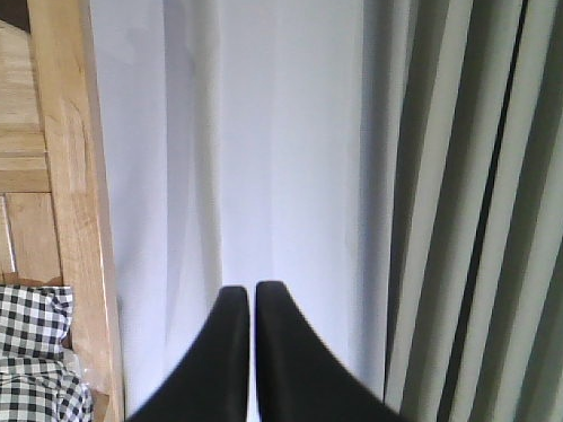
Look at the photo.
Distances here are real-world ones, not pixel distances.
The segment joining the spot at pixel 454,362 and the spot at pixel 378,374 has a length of 16.5 cm.
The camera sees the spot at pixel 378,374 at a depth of 115.2 cm.
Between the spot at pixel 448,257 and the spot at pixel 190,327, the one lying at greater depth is the spot at pixel 448,257.
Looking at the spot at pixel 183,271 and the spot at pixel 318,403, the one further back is the spot at pixel 183,271.
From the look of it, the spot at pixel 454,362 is 119.3 cm from the camera.
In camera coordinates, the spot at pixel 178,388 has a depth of 8.0 cm.
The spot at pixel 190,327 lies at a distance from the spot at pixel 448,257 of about 51.5 cm.
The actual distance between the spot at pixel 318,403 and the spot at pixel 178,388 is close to 2.0 cm.
